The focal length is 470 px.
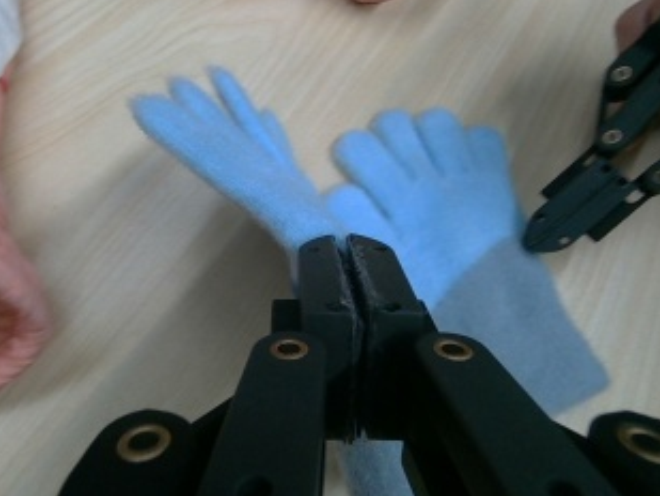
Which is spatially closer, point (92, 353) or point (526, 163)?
point (92, 353)

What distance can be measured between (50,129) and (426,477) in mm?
172

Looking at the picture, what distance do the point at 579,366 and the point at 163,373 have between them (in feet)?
0.501

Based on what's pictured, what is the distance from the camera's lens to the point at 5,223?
13.2 cm

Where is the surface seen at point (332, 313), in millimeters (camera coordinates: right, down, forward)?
(0, 11, 81)

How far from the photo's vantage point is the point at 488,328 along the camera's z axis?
6.85 inches

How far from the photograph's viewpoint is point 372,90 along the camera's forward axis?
0.214m

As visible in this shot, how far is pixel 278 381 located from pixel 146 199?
123mm

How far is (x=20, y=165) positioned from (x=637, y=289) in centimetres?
25.3

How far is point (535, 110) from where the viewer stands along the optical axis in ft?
0.776

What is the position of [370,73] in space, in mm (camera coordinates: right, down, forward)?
(19, -82, 218)

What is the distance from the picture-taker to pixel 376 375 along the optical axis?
0.270ft

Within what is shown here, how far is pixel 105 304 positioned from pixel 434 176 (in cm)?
13.5

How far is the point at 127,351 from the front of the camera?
0.144 metres

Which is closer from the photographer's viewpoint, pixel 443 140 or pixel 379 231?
pixel 379 231

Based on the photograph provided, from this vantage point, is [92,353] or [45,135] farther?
[45,135]

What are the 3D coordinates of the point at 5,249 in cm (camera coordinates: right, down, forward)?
(-8.0, 0.0, 10.9)

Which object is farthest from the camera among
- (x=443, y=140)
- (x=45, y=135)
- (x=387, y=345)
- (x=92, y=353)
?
(x=443, y=140)

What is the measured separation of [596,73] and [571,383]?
0.176 m

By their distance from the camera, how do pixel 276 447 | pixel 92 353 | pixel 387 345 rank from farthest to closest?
1. pixel 92 353
2. pixel 387 345
3. pixel 276 447

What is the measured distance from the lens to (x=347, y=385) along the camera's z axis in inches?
3.27

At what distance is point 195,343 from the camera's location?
15.1 centimetres

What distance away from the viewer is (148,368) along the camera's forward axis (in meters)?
0.144
